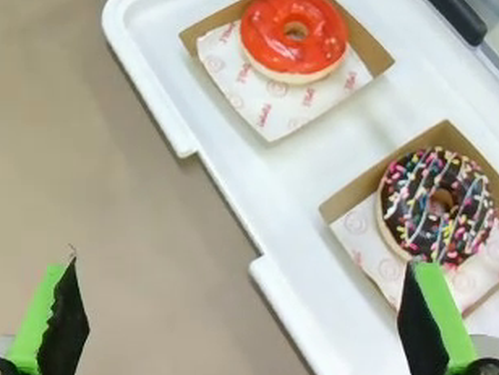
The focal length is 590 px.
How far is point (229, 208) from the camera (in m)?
0.451
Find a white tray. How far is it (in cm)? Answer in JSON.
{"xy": [334, 312], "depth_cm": 40.6}
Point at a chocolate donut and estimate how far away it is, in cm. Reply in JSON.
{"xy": [435, 206], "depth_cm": 41.7}
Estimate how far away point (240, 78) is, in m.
0.507
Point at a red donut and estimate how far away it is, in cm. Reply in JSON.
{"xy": [290, 31], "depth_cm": 50.0}
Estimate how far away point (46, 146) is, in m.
0.472
